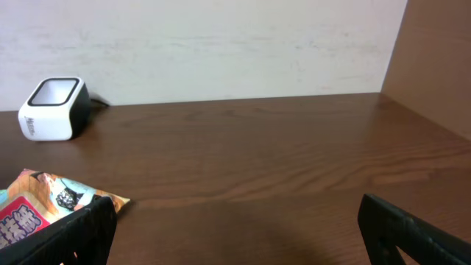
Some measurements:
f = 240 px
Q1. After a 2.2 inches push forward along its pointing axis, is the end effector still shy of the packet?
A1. yes

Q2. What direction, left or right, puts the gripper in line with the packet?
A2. Horizontally, the packet is offset from the gripper to the left.

